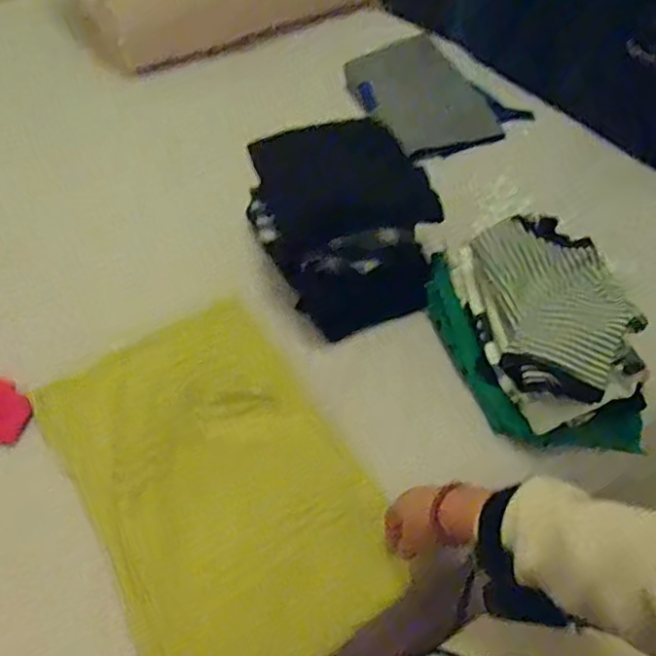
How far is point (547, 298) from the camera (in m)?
0.688
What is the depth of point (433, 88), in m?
1.225
